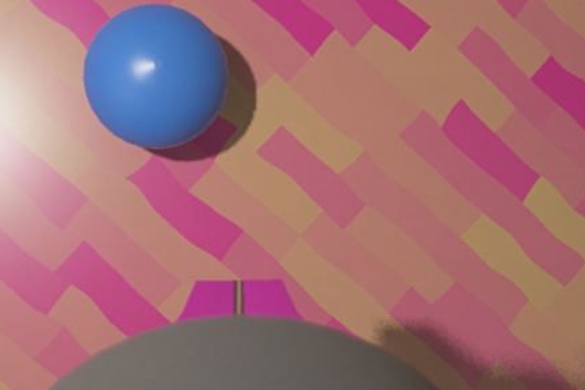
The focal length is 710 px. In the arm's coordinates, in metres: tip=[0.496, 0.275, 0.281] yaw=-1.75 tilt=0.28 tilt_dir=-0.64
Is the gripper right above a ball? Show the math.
Ball: pixel (156, 76)
Going straight down, the gripper lands at: (188, 244)
Error right in the image ≈ -0.017 m
Error up in the image ≈ 0.075 m
Image right, in the arm's axes = (cos(yaw), sin(yaw)) = (cos(-1.75), sin(-1.75)) = (-0.178, -0.984)
Image up, in the arm's axes = (-sin(yaw), cos(yaw)) = (0.984, -0.178)
Move = error right * image right + error up * image up = -0.017 * (-0.178, -0.984) + 0.075 * (0.984, -0.178) = (0.077, 0.003) m
New position = tip + move = (0.496, 0.275) + (0.077, 0.003) = (0.573, 0.278) m
Distance to move = sqrt(0.077^2 + 0.003^2) = 0.077 m
Lined up (within 0.02 m)? 0.077 >= 0.02, so no
